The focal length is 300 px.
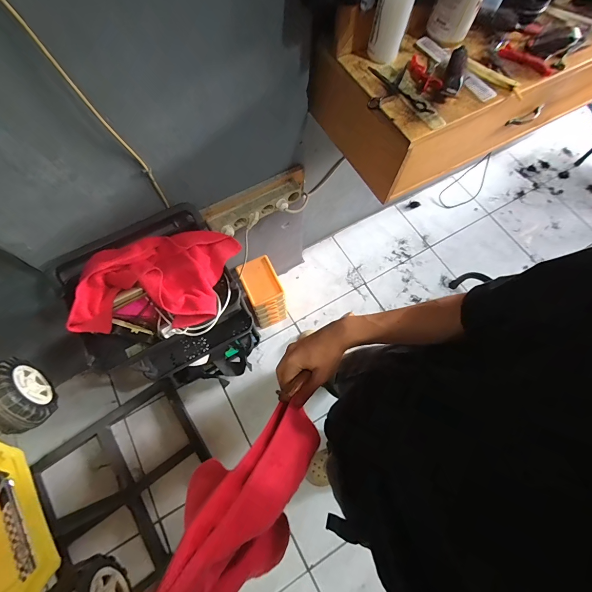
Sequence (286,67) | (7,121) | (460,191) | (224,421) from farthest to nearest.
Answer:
(460,191)
(224,421)
(286,67)
(7,121)

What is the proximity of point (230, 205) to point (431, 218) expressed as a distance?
3.638 ft

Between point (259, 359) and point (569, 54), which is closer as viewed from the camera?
point (569, 54)

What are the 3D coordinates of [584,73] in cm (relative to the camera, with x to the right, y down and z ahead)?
(65.0, -50.1, 68.1)

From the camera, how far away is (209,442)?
3.851ft

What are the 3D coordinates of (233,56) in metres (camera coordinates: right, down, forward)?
(-0.121, -0.465, 0.586)

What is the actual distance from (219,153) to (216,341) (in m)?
0.572

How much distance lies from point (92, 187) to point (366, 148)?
0.569 meters

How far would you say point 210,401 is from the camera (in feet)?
4.016

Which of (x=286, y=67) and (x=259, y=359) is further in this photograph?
(x=259, y=359)

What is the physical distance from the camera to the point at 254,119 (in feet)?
2.334

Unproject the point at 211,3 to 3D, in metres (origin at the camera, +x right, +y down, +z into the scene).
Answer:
(-0.142, -0.488, 0.504)

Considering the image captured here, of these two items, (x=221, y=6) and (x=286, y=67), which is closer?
(x=221, y=6)

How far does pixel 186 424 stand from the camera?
119.5 centimetres

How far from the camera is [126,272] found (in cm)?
65.6

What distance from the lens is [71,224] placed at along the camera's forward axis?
66.4 cm

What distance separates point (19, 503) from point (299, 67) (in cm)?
95.8

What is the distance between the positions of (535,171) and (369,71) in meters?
1.547

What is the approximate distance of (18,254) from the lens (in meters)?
0.635

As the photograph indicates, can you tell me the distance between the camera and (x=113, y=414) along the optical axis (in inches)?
47.97

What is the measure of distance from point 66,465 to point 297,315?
1057 millimetres

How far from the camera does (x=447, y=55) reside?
1.987 feet

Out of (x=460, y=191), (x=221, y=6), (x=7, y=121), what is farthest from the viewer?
(x=460, y=191)
